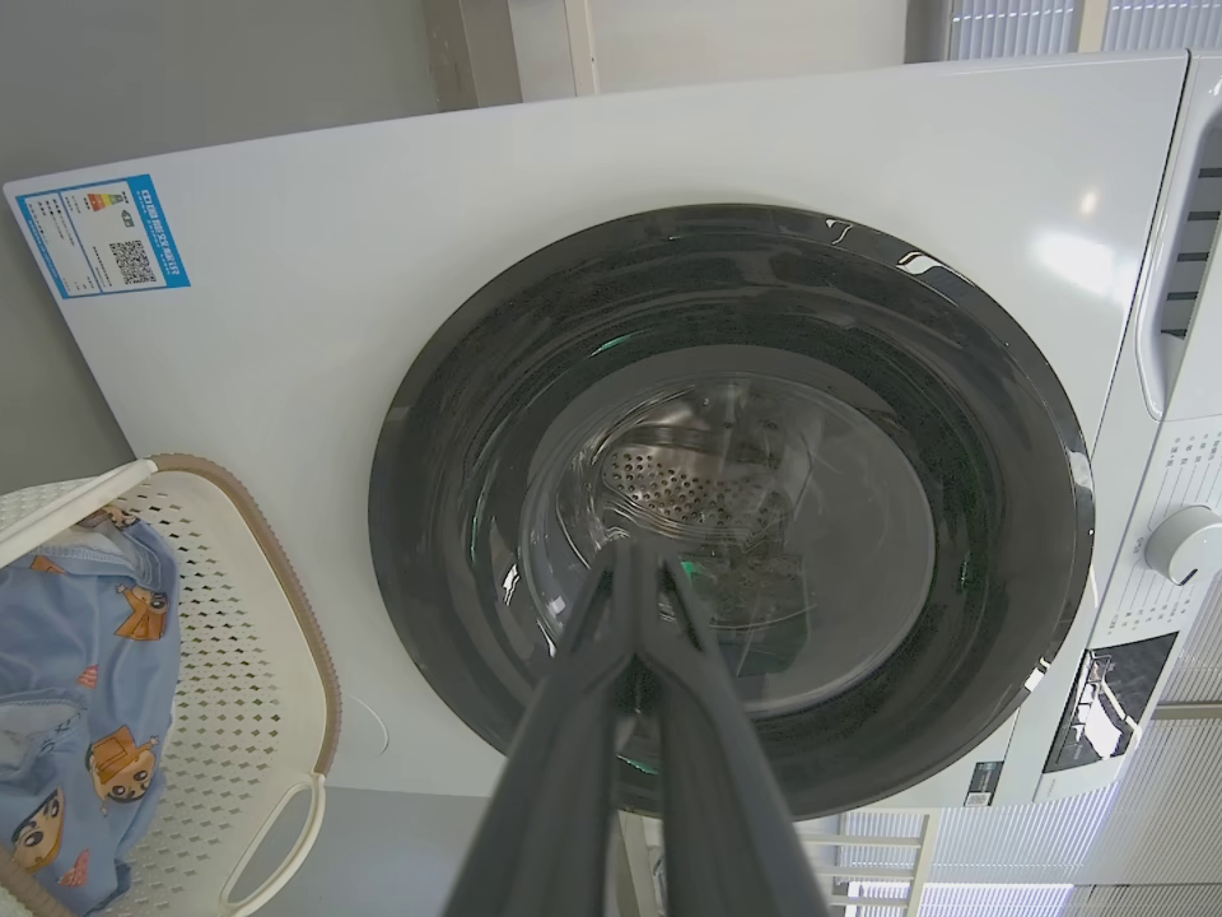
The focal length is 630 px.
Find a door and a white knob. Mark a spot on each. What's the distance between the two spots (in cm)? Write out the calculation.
Door: at (449, 510), depth ~ 39.6 cm
White knob: at (1188, 544), depth ~ 38.9 cm
Difference in the image plane ~ 46.5 cm
Depth difference = 39.6 - 38.9 = 0.7 cm
Distance = sqrt(difference in the image plane**2 + depth difference**2) = sqrt(46.5**2 + 0.7**2) = 46.5 cm
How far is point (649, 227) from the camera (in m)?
0.313
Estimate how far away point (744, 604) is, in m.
0.498
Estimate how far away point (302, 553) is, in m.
0.466
